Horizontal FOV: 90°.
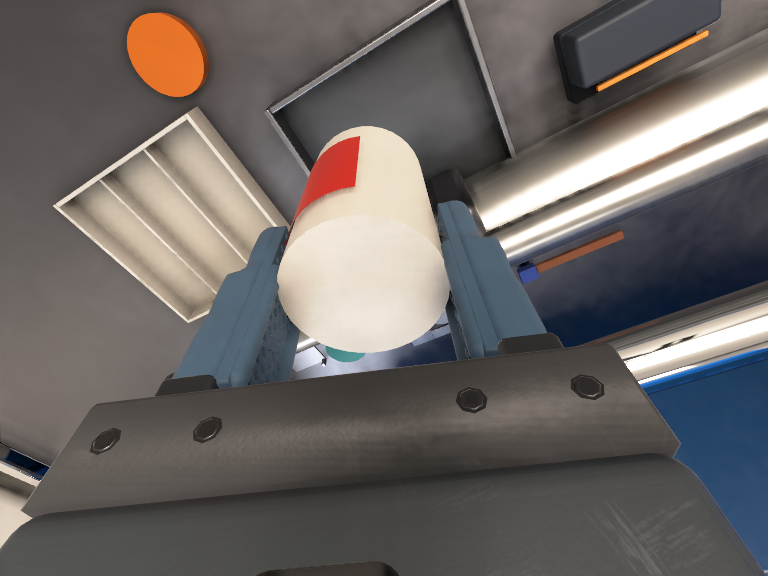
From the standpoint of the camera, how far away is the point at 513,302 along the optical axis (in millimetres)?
92

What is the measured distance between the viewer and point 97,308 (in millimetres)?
496

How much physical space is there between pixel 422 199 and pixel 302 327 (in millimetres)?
61

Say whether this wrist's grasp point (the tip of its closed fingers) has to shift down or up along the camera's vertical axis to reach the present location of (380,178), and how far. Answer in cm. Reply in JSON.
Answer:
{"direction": "up", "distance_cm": 2.0}

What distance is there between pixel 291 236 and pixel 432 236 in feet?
0.141

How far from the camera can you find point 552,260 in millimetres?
458

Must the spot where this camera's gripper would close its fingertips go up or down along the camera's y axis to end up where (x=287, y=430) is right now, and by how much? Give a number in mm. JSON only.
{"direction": "down", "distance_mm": 39}

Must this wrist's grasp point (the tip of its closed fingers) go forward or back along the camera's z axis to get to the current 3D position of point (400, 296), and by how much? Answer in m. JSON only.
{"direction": "back", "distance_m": 0.029}

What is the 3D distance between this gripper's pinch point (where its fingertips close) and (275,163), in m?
0.279

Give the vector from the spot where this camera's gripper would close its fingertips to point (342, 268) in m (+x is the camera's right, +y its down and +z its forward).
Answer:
(-0.006, 0.011, -0.036)

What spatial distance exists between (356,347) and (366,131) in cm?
9.6

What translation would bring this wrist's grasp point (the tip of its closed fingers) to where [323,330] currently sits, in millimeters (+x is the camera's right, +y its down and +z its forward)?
(-14, 31, -21)

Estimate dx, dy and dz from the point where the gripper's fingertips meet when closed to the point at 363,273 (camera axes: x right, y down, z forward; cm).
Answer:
(0.0, 1.2, -3.5)

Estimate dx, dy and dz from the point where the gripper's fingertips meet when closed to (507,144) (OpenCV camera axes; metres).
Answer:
(0.118, -0.112, 0.196)

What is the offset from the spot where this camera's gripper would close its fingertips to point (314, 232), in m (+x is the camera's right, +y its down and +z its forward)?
(-0.013, 0.001, -0.044)

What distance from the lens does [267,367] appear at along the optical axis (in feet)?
0.359

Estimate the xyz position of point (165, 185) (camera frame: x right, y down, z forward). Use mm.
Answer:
(-223, -105, 395)

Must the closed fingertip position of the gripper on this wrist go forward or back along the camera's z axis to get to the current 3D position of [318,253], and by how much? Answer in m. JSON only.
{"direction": "back", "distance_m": 0.040}

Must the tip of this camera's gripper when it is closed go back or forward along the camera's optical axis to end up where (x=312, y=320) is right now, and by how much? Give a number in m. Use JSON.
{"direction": "back", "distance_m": 0.024}

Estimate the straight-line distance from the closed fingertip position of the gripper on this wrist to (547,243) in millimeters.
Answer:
215
